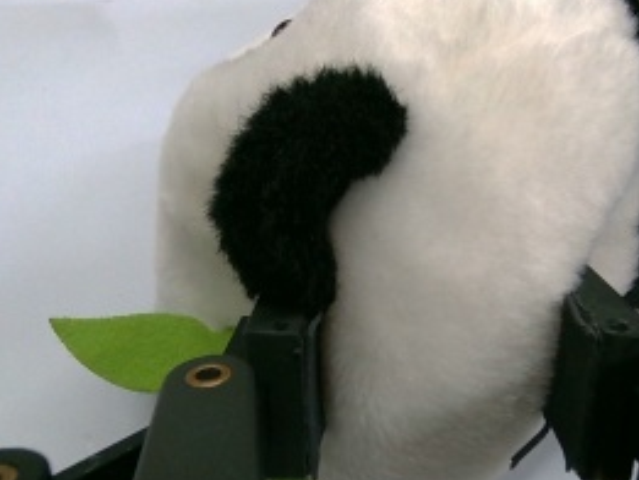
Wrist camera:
Tell me the distance from the viewpoint to the green felt leaf at (135, 346). Roughly 12.8 centimetres.
Tell me the distance from the viewpoint to the spot at pixel (356, 194). About 8.7 centimetres.
Depth-wise, how much farther is the spot at pixel (128, 160) than the spot at pixel (603, 412)? Depth difference is 15.9 centimetres.
Who's farther from the camera here, the spot at pixel (290, 424) or the spot at pixel (539, 459)? The spot at pixel (539, 459) is the farther one.
The spot at pixel (270, 285) is how far from the camera? It's roughly 9.1 centimetres from the lens.
Let me know the depth of the spot at pixel (419, 420). It's roughly 8.6 centimetres from the lens.
